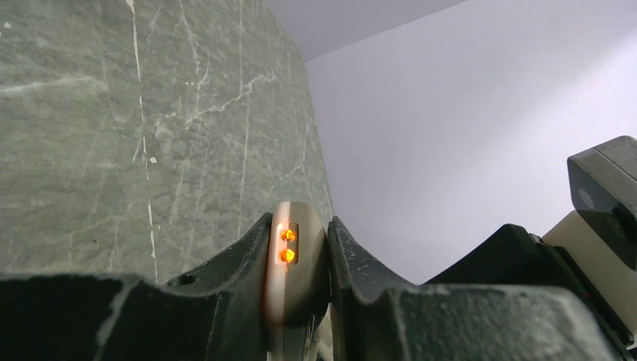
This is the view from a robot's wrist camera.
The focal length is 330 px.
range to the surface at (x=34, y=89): 21.0 centimetres
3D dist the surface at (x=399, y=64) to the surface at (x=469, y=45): 18.0 centimetres
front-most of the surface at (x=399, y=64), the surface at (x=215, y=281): The surface at (x=215, y=281)
